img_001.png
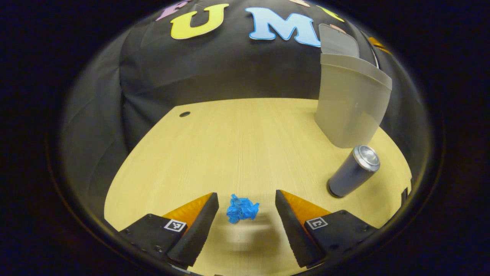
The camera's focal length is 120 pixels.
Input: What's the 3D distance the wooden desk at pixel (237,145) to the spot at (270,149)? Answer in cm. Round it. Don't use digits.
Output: Nine centimetres.
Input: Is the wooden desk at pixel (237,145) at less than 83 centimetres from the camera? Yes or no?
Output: Yes.
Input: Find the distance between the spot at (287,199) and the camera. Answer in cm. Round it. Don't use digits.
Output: Eleven centimetres.
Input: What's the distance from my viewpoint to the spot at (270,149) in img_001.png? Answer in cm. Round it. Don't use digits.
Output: Thirty-one centimetres.
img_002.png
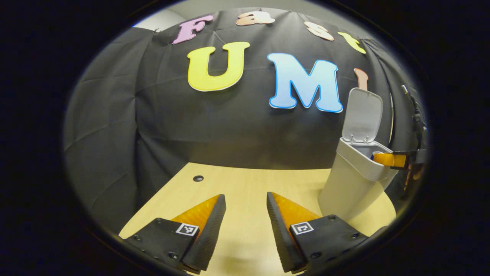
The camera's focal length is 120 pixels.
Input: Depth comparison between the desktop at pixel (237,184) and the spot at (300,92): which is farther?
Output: The desktop at pixel (237,184).
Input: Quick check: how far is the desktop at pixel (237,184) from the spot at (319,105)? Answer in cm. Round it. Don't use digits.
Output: Sixty-one centimetres.
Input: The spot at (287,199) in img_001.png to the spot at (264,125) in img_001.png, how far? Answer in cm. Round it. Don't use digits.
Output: Thirty-two centimetres.
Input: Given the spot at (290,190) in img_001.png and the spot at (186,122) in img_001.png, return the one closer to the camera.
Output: The spot at (290,190) in img_001.png.
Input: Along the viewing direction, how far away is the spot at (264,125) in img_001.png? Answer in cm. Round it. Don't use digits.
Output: Forty-one centimetres.
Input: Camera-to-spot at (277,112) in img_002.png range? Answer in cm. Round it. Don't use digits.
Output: Fifty-six centimetres.
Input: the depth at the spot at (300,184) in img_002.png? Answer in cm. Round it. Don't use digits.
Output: Fifty-six centimetres.
